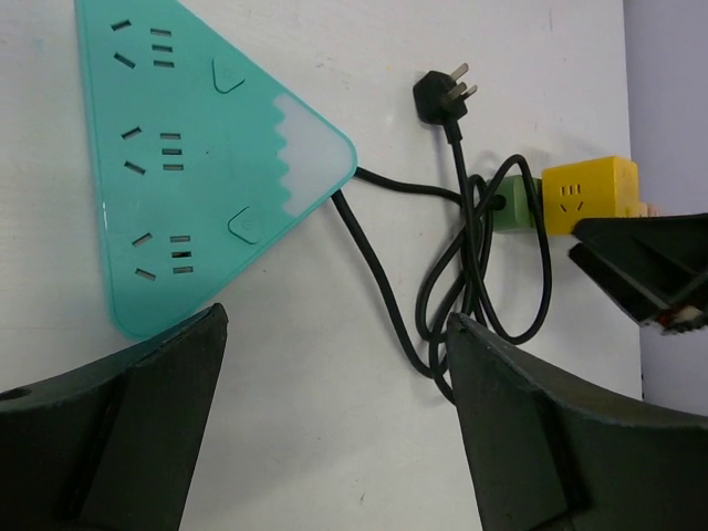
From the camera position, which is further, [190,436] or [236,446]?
[236,446]

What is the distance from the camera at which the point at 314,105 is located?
10.37 inches

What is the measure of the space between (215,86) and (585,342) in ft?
1.618

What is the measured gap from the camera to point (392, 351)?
0.981 ft

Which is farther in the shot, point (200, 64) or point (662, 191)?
point (662, 191)

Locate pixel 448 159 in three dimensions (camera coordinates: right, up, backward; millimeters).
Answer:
(77, 87, -348)

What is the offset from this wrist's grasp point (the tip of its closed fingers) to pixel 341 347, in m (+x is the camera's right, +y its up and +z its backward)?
(-0.001, -0.032, -0.122)

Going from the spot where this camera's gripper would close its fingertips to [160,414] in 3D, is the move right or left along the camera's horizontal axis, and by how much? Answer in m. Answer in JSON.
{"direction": "left", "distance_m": 0.039}

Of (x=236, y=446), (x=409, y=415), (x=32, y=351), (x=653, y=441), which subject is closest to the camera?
(x=653, y=441)

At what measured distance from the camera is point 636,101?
0.688 meters

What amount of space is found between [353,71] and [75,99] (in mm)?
167

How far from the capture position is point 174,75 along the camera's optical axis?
0.176 m

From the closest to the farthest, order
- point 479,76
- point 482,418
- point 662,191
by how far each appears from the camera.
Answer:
point 482,418, point 479,76, point 662,191

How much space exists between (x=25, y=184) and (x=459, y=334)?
0.576ft

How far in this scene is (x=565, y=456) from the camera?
66mm

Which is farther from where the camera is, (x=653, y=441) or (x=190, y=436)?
(x=190, y=436)

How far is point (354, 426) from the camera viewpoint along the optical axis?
0.276m

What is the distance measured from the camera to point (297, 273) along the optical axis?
0.825 ft

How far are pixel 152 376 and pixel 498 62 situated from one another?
415 millimetres

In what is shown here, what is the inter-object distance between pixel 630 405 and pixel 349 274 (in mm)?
211

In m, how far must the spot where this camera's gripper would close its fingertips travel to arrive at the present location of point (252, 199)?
0.076

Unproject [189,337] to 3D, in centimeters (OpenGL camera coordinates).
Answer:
(-4.4, -1.9, -11.7)

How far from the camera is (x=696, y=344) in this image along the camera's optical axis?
642mm

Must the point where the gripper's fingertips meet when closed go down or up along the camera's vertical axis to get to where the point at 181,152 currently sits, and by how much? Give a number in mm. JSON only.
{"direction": "up", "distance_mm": 66}

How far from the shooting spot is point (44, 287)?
0.174 m

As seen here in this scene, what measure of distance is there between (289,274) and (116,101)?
12.1 centimetres

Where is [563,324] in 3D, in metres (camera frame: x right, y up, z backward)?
(0.231, -0.062, -0.470)
